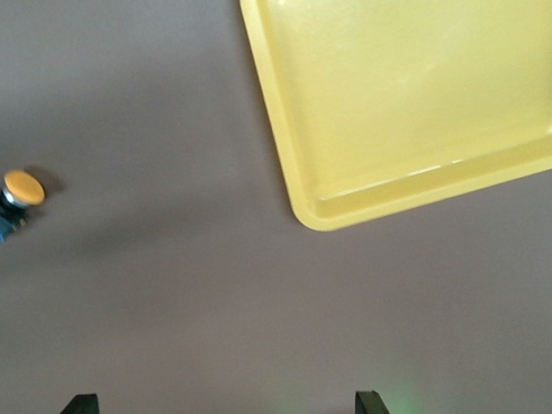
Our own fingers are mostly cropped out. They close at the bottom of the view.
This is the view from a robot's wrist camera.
- Which way is the yellow button near x=25, y=189 from the fingertips, left or right, and how far?
(A) 210mm to the right
(B) 210mm to the left
- (B) 210mm to the left
- Which way is the yellow tray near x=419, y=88 from the fingertips, left or right, and how far?
(A) 176mm to the right
(B) 176mm to the left
- (A) 176mm to the right
- How far forward until the jaws are level with the yellow tray?
(A) 287mm
(B) 629mm
- (A) 287mm
- Would the hand remain short of the yellow button near x=25, y=189 following a 490mm forward move along its axis?
(A) Yes
(B) No
- (B) No
